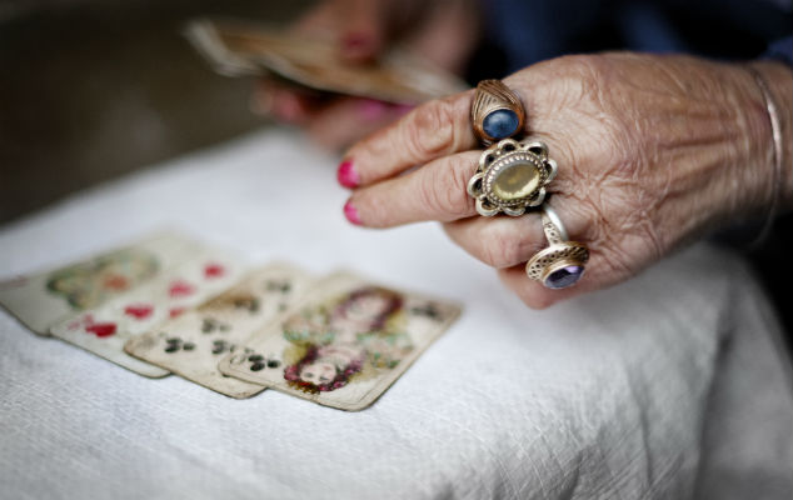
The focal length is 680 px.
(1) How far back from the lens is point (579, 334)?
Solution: 22.7 centimetres
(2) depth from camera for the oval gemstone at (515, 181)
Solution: 20.1 centimetres
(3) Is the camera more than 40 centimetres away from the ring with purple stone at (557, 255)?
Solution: no
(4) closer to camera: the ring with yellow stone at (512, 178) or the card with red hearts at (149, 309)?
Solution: the ring with yellow stone
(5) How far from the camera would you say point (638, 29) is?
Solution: 34.5 centimetres
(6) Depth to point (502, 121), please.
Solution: 20.1 centimetres
